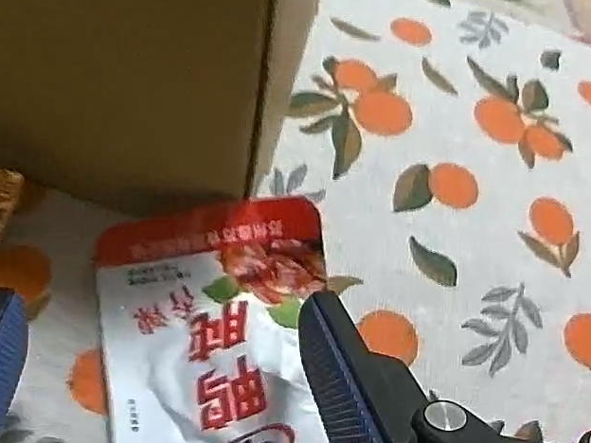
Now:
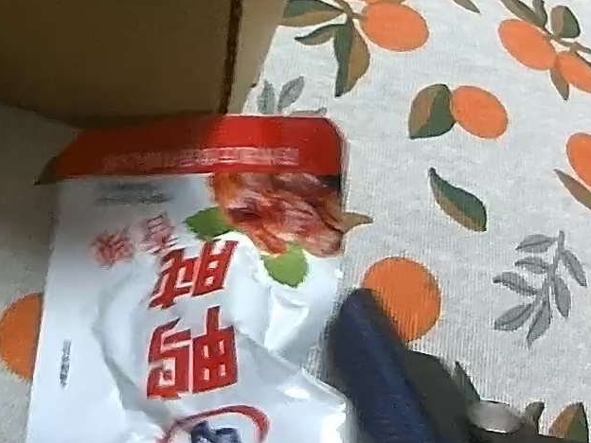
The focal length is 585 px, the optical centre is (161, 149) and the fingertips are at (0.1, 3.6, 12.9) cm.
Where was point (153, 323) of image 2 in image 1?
[196, 374]
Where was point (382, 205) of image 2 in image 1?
[370, 269]
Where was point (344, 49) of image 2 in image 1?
[340, 137]
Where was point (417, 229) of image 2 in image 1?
[399, 287]
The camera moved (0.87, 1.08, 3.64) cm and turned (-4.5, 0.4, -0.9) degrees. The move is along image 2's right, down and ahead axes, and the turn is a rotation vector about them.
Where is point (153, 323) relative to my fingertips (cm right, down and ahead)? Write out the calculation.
In image 1: (196, 374)
Lens distortion: large, but it has little effect on this depth
With the camera's turn undone = (196, 374) rotated by (4.5, -0.4, 0.9) degrees = (188, 323)
Parallax in x = 188 - 153 = 35 px
Pixels from centre = 188 - 161 = 27 px
Depth = (focal length × move right - pixels from centre × move ahead) / parallax = (585 × 0.87 - 27 × 3.64) / 35 = (508.95 - 98.28) / 35 = 410.67 / 35 = 11.7 cm
Right of the camera = (x - centre x) × depth / focal length = (153 - 161) × 11.7 / 585 = -0.2 cm
Down from the camera = (y - centre y) × depth / focal length = (323 - 149) × 11.7 / 585 = 3.5 cm
From the fingertips = (right, down, depth) - fingertips = (-0.2, 3.5, 11.7) - (0.1, 3.6, 12.9) = (-0.3, -0.1, -1.2) cm
Between the fingers? yes
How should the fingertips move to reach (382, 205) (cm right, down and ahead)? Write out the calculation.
In image 1: (370, 269)
Lens distortion: too large to triangulate
Depth by eye ≈ 13.9 cm
Right of the camera ≈ 5.5 cm
Down from the camera ≈ 1.4 cm
From the fingertips = (right, down, depth) - fingertips = (5.5, 1.4, 13.9) - (0.1, 3.6, 12.9) = (5.4, -2.2, 1.0) cm
Between the fingers? no
